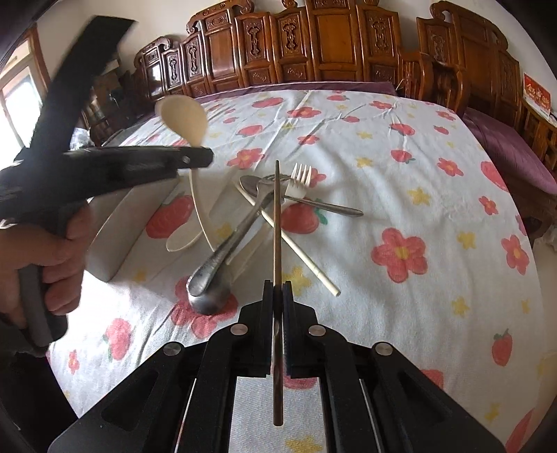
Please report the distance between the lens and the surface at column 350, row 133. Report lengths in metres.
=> 0.302 m
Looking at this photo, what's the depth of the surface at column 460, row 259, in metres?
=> 0.148 m
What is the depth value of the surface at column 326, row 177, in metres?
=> 0.244 m
